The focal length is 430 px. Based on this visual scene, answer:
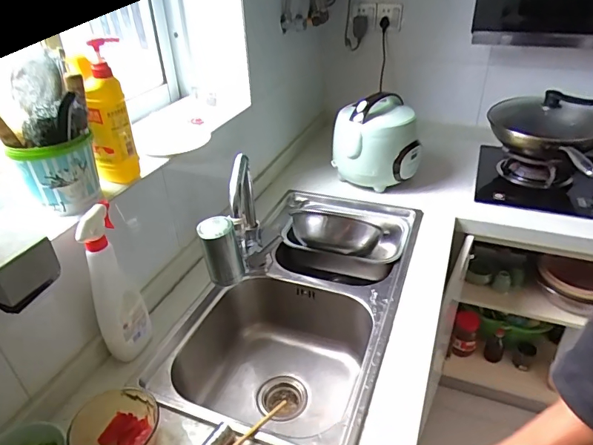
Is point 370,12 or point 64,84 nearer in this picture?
point 64,84

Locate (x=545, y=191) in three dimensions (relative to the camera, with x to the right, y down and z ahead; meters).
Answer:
(0.738, -0.091, 1.284)

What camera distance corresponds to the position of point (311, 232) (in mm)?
1047

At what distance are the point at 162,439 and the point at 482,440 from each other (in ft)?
4.079

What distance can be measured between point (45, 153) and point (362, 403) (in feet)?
2.045

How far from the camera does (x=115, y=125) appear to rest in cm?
74.0

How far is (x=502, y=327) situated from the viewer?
4.890ft

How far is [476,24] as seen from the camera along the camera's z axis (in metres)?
1.376

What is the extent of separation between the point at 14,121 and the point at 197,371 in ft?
2.092

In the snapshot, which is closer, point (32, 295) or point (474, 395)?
point (32, 295)

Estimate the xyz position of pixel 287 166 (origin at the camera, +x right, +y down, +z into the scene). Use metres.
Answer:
(-0.027, -0.177, 1.370)

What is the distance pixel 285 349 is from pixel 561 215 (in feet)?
2.632

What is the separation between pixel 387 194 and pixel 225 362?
0.644m

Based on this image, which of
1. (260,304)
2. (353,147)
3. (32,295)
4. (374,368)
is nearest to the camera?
(32,295)

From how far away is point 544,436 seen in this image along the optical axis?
1.392 feet

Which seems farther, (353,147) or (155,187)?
(353,147)

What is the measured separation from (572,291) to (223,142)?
109.6 centimetres

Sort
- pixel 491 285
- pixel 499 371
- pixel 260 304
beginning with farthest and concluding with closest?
pixel 499 371
pixel 491 285
pixel 260 304

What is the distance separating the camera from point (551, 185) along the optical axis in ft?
4.193

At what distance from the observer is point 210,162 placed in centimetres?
132.3

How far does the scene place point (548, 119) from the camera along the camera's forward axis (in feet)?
4.081

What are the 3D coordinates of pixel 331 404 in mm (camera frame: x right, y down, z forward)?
(77, 396, 943)

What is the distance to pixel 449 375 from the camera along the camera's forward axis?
1529mm
